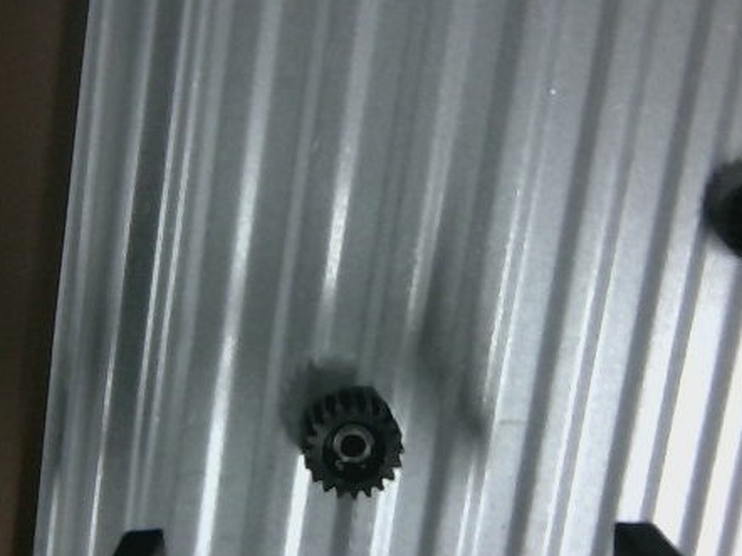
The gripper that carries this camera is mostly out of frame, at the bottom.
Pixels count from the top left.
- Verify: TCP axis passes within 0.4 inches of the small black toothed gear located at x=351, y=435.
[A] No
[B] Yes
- A
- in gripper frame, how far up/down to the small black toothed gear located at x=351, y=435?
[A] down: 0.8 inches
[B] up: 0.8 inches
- B
